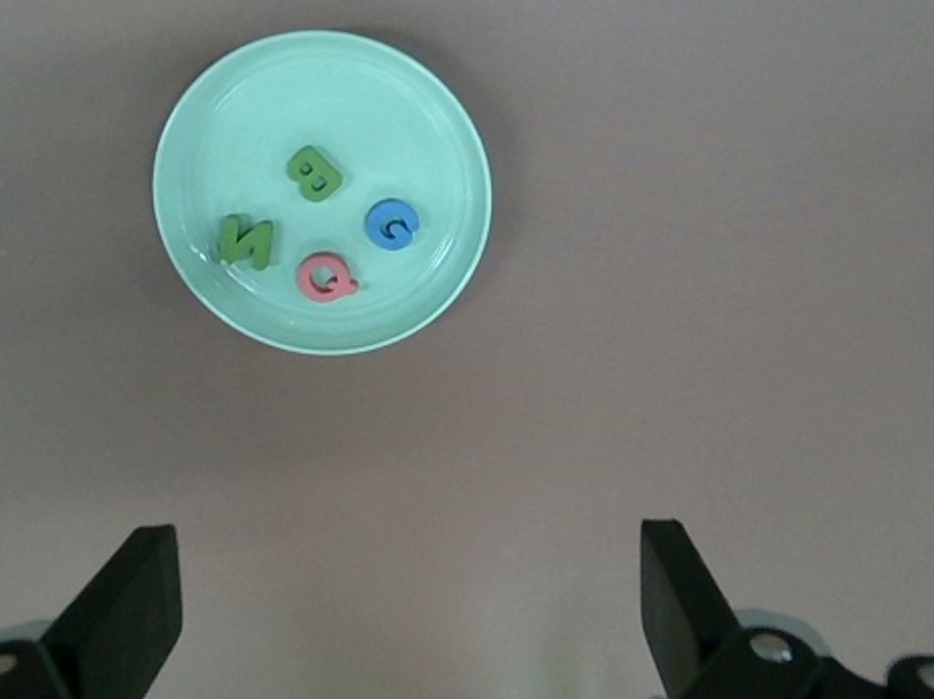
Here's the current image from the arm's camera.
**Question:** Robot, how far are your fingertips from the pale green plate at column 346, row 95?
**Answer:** approx. 13.3in

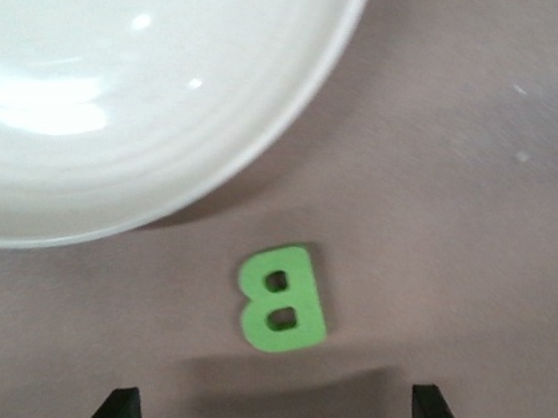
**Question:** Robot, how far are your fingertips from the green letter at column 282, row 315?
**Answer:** approx. 1.1in

